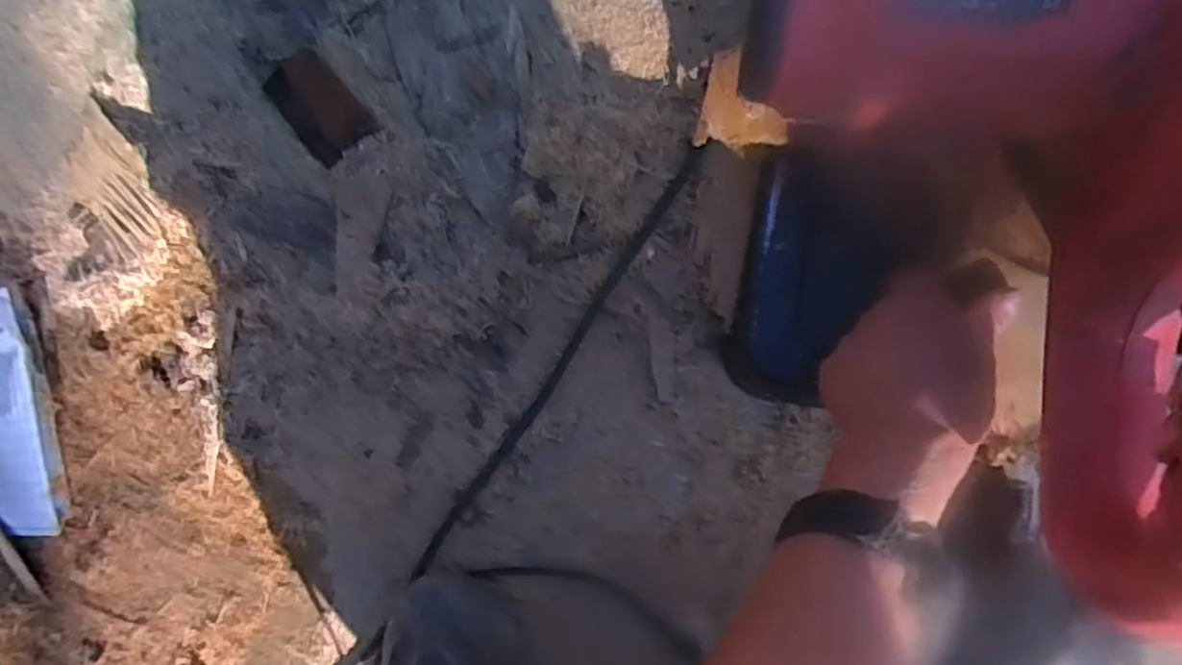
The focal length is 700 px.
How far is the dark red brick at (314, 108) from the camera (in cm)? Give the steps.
Edge pixels: (283, 59), (352, 147)
Real size ~ 8.1 cm
Size in the image = sqrt((352 - 283)**2 + (147 - 59)**2) = 112 px
Depth = focal length * real size / size in the image = 700 * 8.1 / 112 = 50.6 cm
